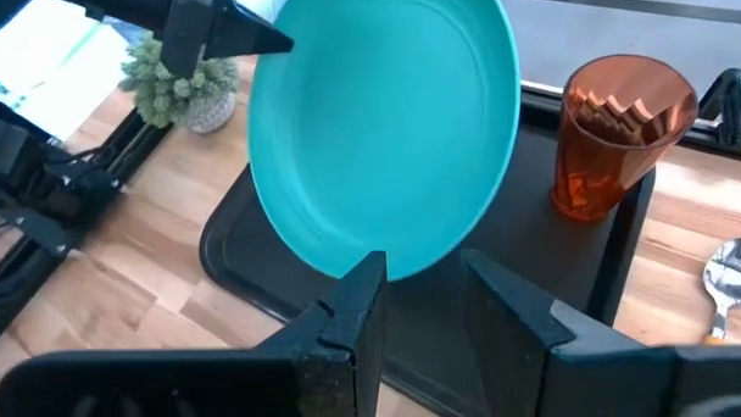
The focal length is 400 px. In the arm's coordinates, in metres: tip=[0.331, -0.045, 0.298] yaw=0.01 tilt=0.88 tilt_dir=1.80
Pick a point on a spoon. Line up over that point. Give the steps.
Spoon: pixel (730, 277)
Where the gripper would land: (486, 368)
Error right in the image ≈ 0.227 m
Error up in the image ≈ 0.071 m
Image right, in the arm's axes = (cos(yaw), sin(yaw)) = (cos(0.01), sin(0.01)) = (1.000, 0.010)
Image up, in the arm's axes = (-sin(yaw), cos(yaw)) = (-0.010, 1.000)
Move = error right × image right + error up × image up = 0.227 × (1.000, 0.010) + 0.071 × (-0.010, 1.000) = (0.226, 0.073) m
Goal = tip + move = (0.331, -0.045) + (0.226, 0.073) = (0.557, 0.028) m
Length of the move = √(0.226² + 0.073²) = 0.237 m
Lined up already (within 0.02 m)? 0.237 ≥ 0.02, so no
